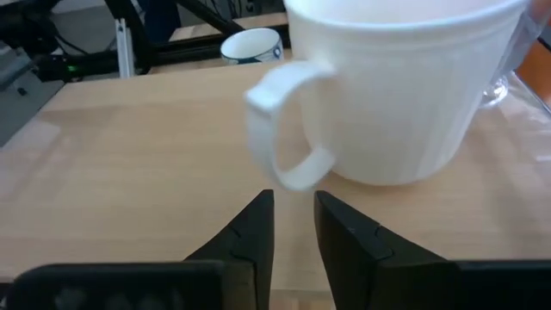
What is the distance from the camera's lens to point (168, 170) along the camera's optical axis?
7.43 inches

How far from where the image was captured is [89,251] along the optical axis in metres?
0.16

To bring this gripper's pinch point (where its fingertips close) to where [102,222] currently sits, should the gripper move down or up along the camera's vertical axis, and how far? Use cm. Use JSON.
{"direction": "down", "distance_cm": 2.3}

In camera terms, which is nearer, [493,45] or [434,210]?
[493,45]

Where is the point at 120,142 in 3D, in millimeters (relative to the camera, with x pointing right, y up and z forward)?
(-120, 8, 219)

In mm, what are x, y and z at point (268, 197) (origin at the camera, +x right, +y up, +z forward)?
(-2, -15, 96)

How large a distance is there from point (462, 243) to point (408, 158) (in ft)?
0.15

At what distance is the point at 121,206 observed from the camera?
0.570ft

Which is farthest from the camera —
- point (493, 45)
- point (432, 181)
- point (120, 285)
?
point (432, 181)

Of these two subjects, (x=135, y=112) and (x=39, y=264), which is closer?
(x=39, y=264)

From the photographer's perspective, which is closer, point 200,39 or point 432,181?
point 432,181

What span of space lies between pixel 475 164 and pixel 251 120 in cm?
12.9

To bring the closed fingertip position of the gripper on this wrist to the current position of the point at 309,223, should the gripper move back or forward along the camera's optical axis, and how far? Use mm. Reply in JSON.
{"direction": "forward", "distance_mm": 33}

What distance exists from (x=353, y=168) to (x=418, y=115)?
39 millimetres

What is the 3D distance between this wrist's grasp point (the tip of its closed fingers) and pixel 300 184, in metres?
0.01

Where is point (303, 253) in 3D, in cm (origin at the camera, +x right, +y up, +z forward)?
(1.4, -4.7, 13.3)

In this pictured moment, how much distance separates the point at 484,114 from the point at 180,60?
57.4 cm

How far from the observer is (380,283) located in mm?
60

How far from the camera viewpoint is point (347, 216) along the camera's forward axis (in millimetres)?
83

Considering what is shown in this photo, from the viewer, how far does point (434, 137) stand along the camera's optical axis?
111 mm

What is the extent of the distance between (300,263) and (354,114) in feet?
0.24

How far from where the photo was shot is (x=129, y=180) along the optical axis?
0.19 m

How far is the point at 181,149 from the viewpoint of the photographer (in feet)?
0.66

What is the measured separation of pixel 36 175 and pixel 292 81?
0.22 meters

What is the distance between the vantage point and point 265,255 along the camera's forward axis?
2.68 inches

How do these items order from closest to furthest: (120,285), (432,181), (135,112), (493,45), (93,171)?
(120,285)
(493,45)
(432,181)
(93,171)
(135,112)

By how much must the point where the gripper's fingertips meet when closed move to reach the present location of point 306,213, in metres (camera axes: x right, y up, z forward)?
(0.007, -0.013, 0.037)
